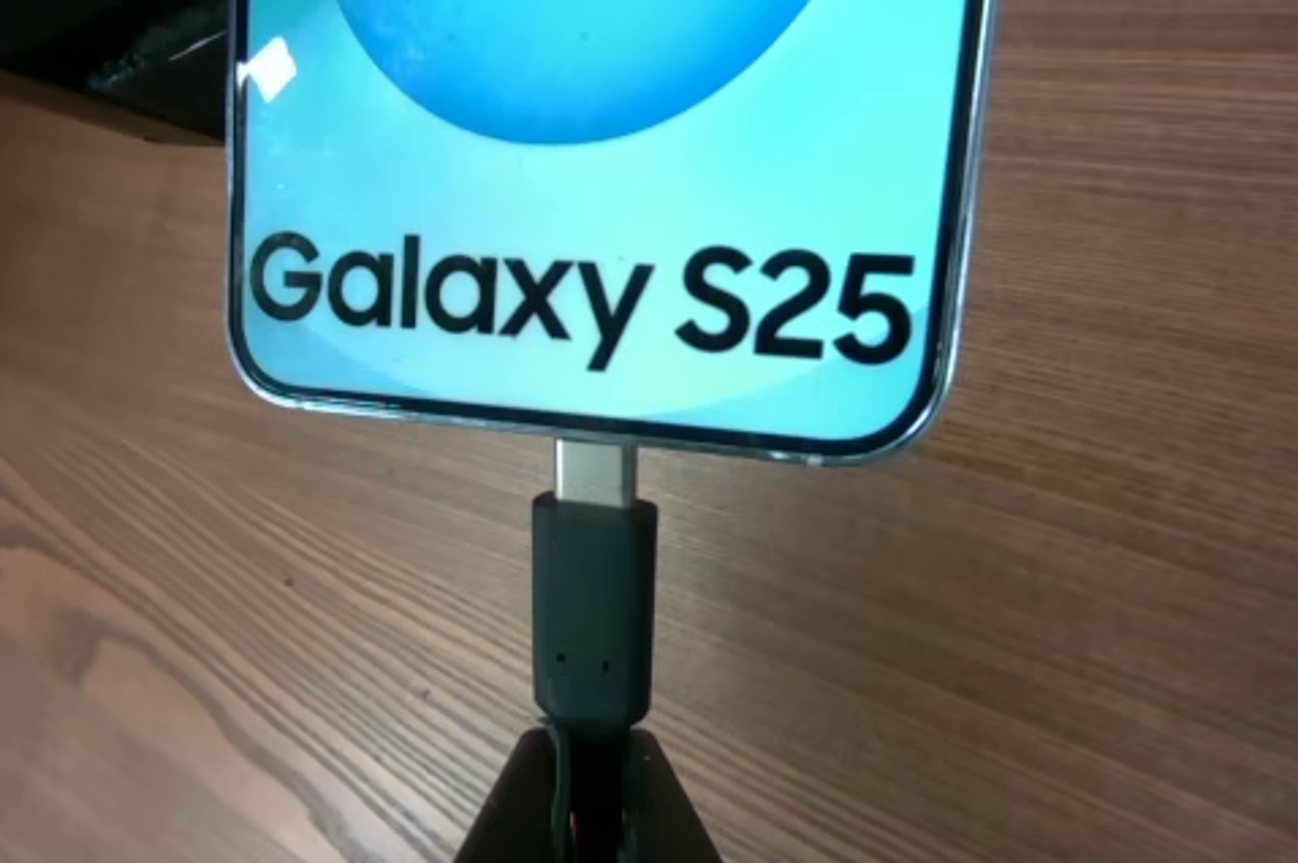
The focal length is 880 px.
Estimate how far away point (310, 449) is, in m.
0.459
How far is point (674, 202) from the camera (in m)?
0.076
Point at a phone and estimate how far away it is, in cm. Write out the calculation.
Location: (604, 169)
Endpoints: (233, 203), (971, 214)
Span in pixels = sqrt((971 - 233)^2 + (214 - 203)^2) = 738 px
Actual span ≈ 7.0 cm
Distance = focal length * actual span / span in pixels = 880 * 7.0 / 738 = 8.3 cm
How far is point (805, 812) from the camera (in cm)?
31.3
